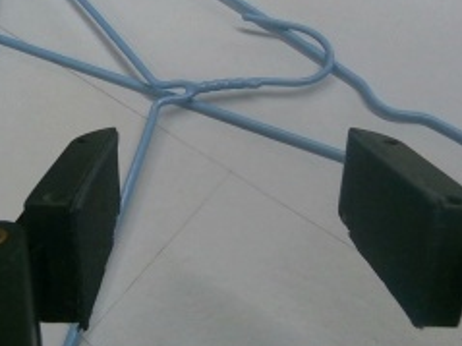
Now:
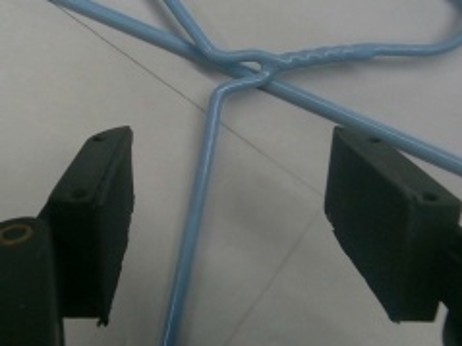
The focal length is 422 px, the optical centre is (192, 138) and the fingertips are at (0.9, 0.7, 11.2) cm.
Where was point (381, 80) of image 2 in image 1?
[268, 100]
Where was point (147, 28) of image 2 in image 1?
[117, 75]
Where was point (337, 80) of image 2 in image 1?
[238, 100]
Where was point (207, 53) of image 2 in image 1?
[152, 84]
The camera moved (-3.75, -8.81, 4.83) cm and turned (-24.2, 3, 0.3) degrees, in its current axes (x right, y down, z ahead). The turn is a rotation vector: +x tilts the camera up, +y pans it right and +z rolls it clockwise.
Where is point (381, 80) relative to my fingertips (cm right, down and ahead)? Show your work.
In image 1: (268, 100)
Lens distortion: small
With the camera's turn undone = (268, 100) rotated by (24.2, -3, -0.3) degrees = (253, -98)
Parallax in y = -98 - 80 = -178 px
Pixels from centre = -98 - 138 = -236 px
Depth = (focal length * move down - pixels from centre * move ahead) / parallax = (422 * (-8.81) - (-236) * 4.83) / (-178) = (-3717.82 - (-1139.88)) / (-178) = -2577.94 / (-178) = 14.5 cm
Right of the camera = (x - centre x) * depth / focal length = (381 - 192) * 14.5 / 422 = 6.5 cm
Down from the camera = (y - centre y) * depth / focal length = (80 - 138) * 14.5 / 422 = -2.0 cm
From the fingertips = (right, down, depth) - fingertips = (6.5, -2.0, 14.5) - (0.9, 0.7, 11.2) = (5.6, -2.7, 3.3) cm
Between the fingers? no
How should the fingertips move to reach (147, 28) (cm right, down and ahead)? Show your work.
In image 1: (117, 75)
Lens distortion: small
With the camera's turn undone = (117, 75) rotated by (24.2, -3, -0.3) degrees = (77, -135)
Parallax in y = -135 - 28 = -163 px
Pixels from centre = -135 - 138 = -273 px
Depth = (focal length * move down - pixels from centre * move ahead) / parallax = (422 * (-8.81) - (-273) * 4.83) / (-163) = (-3717.82 - (-1318.59)) / (-163) = -2399.23 / (-163) = 14.7 cm
Right of the camera = (x - centre x) * depth / focal length = (147 - 192) * 14.7 / 422 = -1.6 cm
Down from the camera = (y - centre y) * depth / focal length = (28 - 138) * 14.7 / 422 = -3.8 cm
From the fingertips = (right, down, depth) - fingertips = (-1.6, -3.8, 14.7) - (0.9, 0.7, 11.2) = (-2.5, -4.5, 3.5) cm
Between the fingers? no
